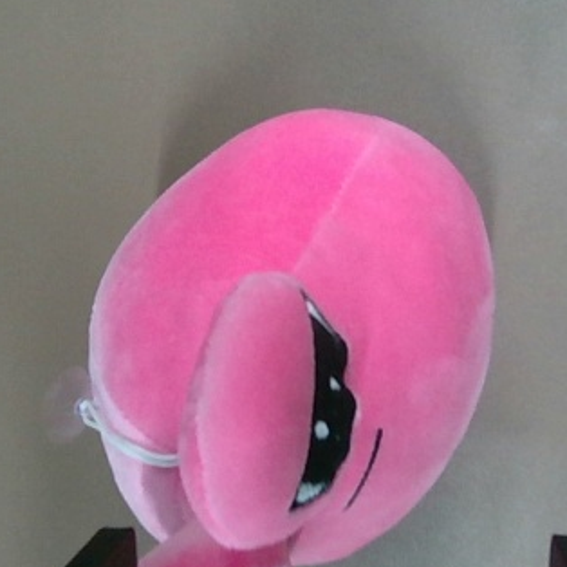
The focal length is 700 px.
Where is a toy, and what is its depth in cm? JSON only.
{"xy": [345, 286], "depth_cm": 20.9}
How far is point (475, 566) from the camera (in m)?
0.357
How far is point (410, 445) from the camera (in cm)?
23.5
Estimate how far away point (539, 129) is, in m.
0.305
